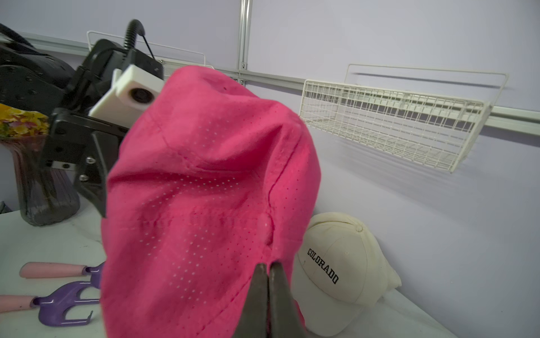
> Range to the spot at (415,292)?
Approximately 44.1 cm.
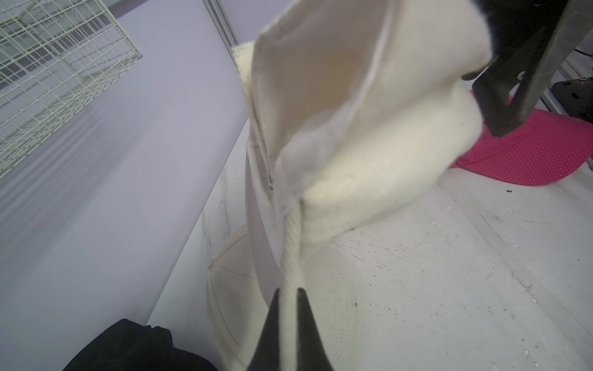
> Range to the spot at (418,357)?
Approximately 25.3 cm.
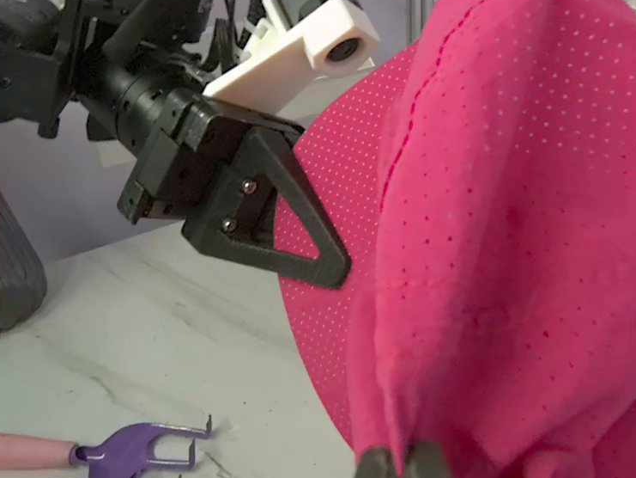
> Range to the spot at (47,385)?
Approximately 60.8 cm.
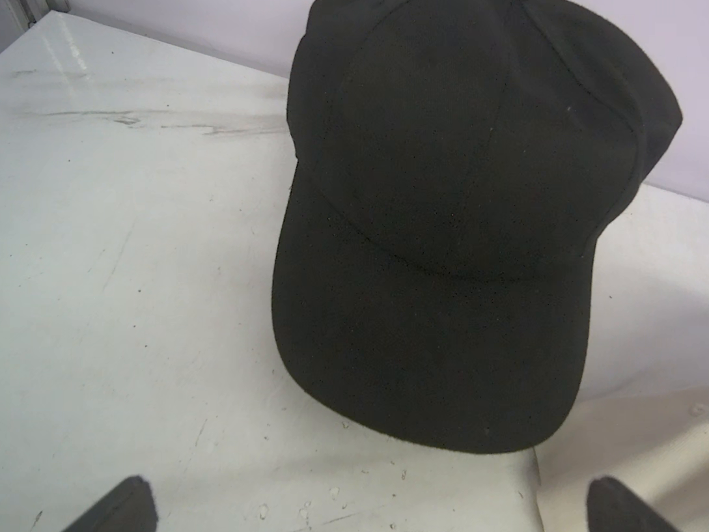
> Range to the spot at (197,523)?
Approximately 20.6 cm.
